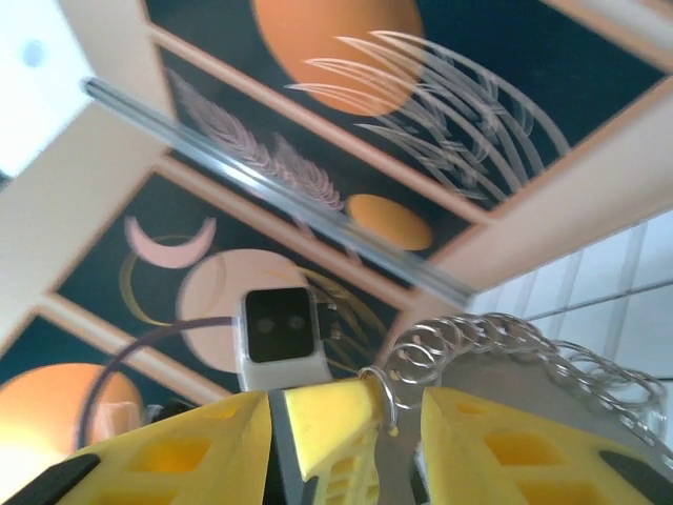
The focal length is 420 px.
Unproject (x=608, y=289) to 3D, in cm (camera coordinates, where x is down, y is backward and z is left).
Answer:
(3.7, -46.9, -31.0)

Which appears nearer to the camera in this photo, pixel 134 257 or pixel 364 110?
pixel 364 110

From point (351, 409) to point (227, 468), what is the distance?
0.298ft

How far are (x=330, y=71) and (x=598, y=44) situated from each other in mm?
309

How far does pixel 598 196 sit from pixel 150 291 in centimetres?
75.7

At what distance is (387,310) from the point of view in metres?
0.875

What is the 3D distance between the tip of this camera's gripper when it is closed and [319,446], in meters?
0.064

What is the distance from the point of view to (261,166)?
34.29 inches

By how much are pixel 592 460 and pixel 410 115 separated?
0.540m

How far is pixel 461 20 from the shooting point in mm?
410

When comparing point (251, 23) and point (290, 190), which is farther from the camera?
point (290, 190)

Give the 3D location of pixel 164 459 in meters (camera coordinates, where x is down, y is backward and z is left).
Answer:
(0.035, -0.072, 0.030)

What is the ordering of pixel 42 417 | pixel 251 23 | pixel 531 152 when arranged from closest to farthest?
pixel 531 152, pixel 251 23, pixel 42 417

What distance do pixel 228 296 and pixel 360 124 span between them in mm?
427

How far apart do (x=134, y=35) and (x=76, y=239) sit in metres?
0.393

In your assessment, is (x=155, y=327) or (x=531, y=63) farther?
(x=155, y=327)

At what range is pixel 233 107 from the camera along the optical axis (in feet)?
2.403

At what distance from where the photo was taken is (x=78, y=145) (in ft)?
2.808

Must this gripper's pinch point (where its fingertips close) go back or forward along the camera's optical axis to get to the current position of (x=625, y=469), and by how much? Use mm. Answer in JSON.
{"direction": "back", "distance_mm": 35}

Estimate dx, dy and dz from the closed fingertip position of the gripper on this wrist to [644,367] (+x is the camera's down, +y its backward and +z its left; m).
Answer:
(0.065, -0.277, -0.275)

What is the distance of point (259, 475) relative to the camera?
84 millimetres

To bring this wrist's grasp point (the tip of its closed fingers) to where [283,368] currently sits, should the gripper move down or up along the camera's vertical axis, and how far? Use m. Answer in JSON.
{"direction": "down", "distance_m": 0.028}

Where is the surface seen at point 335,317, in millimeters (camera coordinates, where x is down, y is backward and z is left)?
(123, -853, 0)

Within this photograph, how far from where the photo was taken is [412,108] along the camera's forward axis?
53.8 cm

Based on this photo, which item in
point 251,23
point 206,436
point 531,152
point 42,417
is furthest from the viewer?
point 42,417

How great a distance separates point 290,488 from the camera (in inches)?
6.18

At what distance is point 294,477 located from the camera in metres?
0.153
